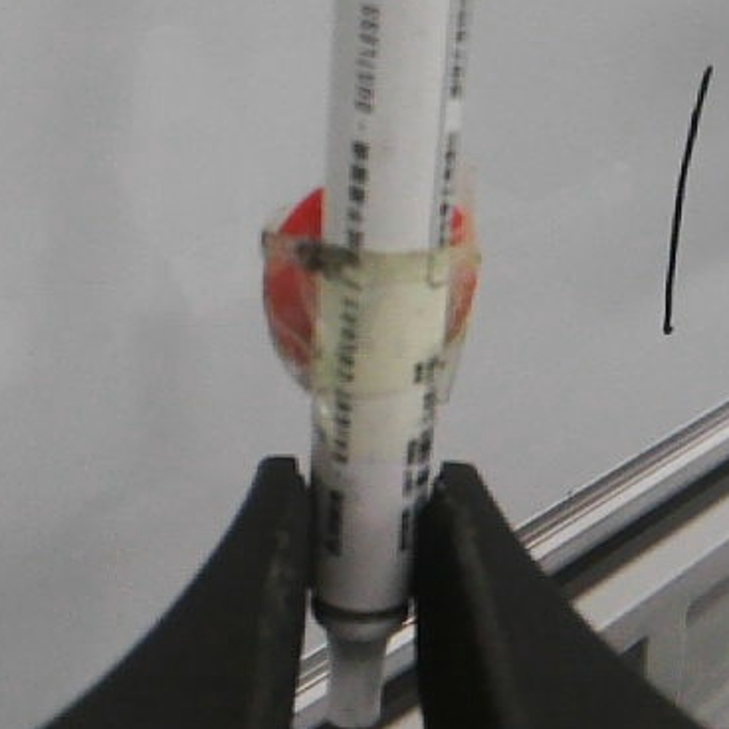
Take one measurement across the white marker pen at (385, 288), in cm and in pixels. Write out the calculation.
Physical span ≈ 1.4 cm
Edge pixels: (319, 284), (447, 293)
Span in pixels = sqrt((447 - 319)^2 + (293 - 284)^2) = 128 px
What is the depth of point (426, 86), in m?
0.099
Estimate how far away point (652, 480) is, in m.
0.282
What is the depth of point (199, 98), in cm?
16.6
